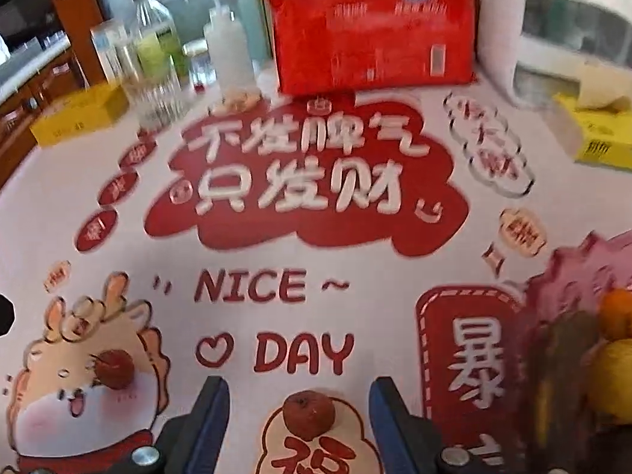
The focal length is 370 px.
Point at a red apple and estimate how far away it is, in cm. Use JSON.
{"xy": [309, 411], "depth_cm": 20.9}
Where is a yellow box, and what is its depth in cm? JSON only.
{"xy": [81, 112], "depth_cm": 47.8}
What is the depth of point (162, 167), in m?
0.406
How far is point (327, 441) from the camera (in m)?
0.222
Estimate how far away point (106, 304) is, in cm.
30.3
